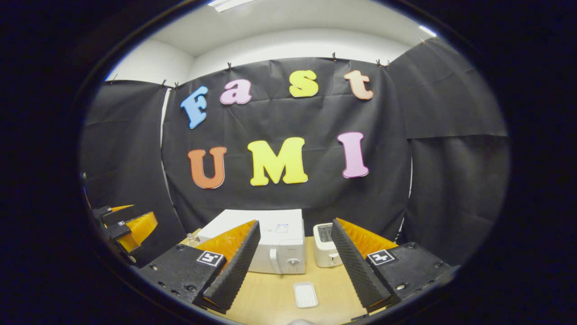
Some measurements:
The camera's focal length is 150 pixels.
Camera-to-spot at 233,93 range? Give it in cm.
approximately 81.4 centimetres
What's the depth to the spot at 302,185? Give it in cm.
approximately 86.3 centimetres
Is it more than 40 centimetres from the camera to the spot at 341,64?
yes
